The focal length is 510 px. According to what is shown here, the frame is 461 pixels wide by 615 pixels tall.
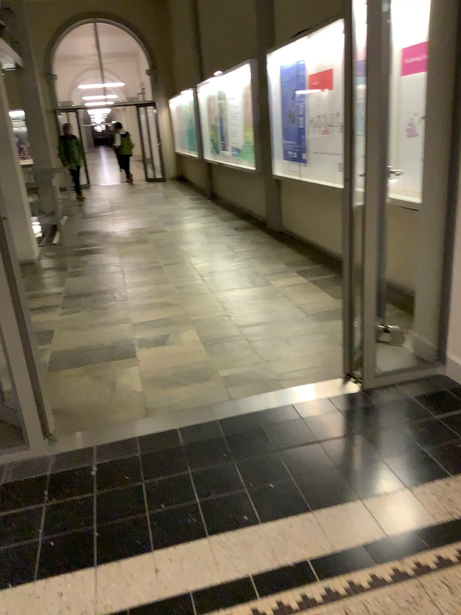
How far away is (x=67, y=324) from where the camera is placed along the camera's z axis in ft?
13.3

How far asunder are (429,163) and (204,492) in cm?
199

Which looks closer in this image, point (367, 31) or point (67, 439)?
point (67, 439)

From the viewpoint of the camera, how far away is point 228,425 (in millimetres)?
2523

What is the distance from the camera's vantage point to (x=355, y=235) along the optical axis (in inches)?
104

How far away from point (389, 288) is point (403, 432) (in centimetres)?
153

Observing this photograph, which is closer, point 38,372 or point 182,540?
point 182,540

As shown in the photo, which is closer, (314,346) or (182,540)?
(182,540)

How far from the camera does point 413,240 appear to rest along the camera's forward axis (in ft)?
9.98

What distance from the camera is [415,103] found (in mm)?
3711

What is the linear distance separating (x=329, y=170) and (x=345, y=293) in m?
2.42

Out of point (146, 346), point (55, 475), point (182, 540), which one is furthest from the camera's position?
point (146, 346)

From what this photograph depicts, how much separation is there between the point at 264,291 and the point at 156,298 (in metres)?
0.96

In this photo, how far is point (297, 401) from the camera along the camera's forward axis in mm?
2680

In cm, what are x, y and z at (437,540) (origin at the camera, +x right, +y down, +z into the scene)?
(71, 82, 176)

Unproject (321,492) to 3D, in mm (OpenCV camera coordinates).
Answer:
(365, 759, 2021)

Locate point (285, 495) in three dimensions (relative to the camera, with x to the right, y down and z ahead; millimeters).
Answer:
(223, 769, 2021)

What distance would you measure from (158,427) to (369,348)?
1201 mm

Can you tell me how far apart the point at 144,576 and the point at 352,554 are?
707 millimetres

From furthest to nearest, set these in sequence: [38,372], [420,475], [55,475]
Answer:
[38,372] > [55,475] > [420,475]

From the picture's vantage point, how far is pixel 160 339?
3639mm

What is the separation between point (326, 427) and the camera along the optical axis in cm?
244

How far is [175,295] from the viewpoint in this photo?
455 cm
